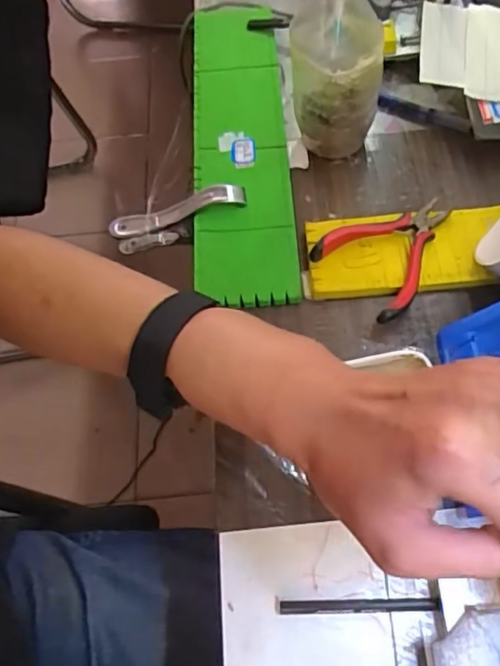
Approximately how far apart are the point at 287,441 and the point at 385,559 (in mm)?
64

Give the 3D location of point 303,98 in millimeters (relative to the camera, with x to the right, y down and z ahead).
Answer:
(46, -199, 466)

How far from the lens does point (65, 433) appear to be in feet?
4.030

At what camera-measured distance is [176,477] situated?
1.086 meters

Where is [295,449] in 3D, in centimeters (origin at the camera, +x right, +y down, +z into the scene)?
(2.0, 5.1, 24.8)

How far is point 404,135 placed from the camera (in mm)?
507

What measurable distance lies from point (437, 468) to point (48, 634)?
1.266 feet

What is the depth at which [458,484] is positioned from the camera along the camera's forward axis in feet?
0.613

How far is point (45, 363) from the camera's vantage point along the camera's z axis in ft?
4.046

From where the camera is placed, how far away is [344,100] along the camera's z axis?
42.8cm

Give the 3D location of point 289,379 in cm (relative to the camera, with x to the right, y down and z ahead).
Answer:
(1.8, 2.1, 25.4)

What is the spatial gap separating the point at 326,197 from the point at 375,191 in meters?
0.044

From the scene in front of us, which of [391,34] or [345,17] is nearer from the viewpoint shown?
[345,17]

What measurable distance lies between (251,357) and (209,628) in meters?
0.293

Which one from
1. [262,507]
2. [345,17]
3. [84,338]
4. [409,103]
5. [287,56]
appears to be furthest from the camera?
[287,56]

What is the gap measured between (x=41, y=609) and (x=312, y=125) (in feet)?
1.477

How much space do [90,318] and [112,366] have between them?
2.9 cm

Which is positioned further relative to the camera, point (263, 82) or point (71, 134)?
point (71, 134)

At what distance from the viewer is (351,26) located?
1.410 ft

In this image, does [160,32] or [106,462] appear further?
[160,32]

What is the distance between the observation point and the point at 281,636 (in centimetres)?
33.2

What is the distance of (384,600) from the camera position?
1.094 ft

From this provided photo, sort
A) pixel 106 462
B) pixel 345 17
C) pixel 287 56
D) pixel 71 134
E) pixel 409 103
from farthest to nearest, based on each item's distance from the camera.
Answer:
1. pixel 71 134
2. pixel 106 462
3. pixel 287 56
4. pixel 409 103
5. pixel 345 17
